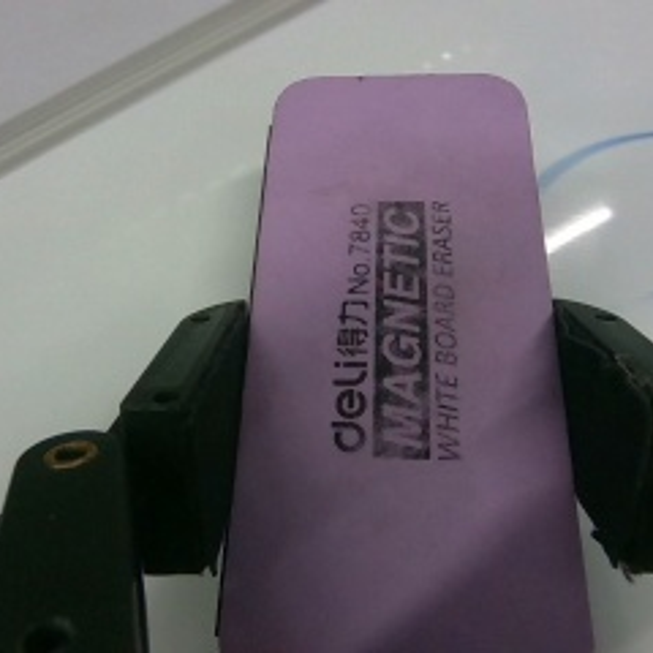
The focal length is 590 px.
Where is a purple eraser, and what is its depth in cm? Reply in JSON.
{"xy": [406, 537], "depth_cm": 7.6}
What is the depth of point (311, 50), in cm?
16.6
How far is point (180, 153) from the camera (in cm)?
15.7
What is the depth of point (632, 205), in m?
0.13
